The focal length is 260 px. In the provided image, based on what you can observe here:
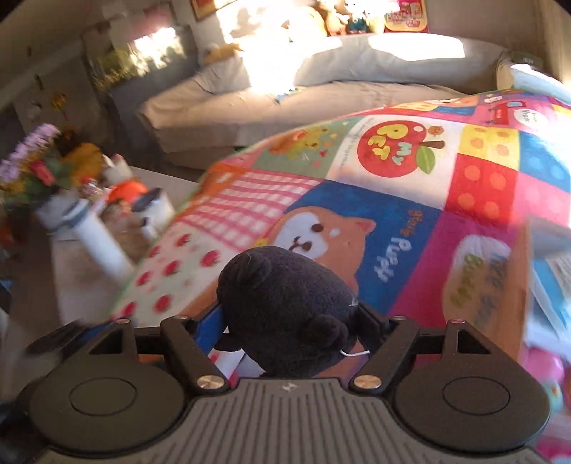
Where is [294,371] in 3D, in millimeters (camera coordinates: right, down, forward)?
(2, 58, 108)

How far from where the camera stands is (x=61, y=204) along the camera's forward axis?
84.2cm

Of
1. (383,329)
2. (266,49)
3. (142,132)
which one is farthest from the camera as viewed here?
(142,132)

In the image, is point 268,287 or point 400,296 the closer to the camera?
point 268,287

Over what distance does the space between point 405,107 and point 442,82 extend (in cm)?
74.3

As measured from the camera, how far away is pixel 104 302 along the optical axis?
488mm

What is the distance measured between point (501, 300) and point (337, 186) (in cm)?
28.6

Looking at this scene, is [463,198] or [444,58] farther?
[444,58]

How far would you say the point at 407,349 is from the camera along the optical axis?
0.069 metres

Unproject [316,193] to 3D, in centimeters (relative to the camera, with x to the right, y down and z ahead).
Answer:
(4.1, -7.1, 40.0)

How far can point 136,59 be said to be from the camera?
1886mm

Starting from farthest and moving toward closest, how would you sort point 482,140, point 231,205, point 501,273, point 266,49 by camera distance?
point 266,49 > point 231,205 > point 482,140 > point 501,273

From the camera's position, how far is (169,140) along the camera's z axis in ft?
5.543

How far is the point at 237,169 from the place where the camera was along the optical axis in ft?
1.868

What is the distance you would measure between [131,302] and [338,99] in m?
1.025

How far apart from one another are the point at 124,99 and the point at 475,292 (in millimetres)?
2499

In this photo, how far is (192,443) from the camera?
0.120 feet

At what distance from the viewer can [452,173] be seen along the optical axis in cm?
31.5

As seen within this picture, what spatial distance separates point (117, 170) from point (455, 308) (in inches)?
49.56

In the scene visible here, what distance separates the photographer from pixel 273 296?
0.109m

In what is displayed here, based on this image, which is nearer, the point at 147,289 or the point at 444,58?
the point at 147,289

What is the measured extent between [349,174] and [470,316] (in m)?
0.282

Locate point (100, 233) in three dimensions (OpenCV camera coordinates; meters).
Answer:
(-0.379, -0.012, 0.438)
